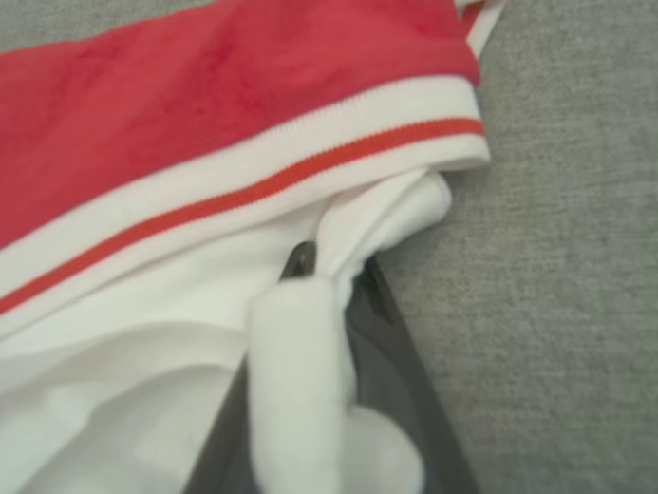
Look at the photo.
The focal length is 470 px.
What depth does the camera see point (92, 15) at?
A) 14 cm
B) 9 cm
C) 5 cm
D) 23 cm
A
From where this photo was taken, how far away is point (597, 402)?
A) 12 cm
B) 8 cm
B
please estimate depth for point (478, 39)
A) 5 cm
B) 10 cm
B
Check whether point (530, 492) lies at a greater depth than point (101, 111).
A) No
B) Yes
A
